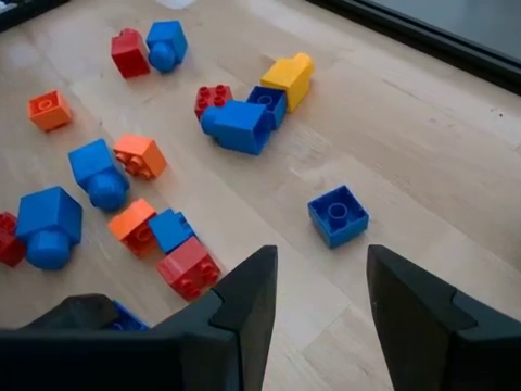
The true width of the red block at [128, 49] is 36 mm.
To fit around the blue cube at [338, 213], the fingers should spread 34 mm.
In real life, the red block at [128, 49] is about 57 mm long.
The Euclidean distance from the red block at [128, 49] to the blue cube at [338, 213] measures 302 mm.
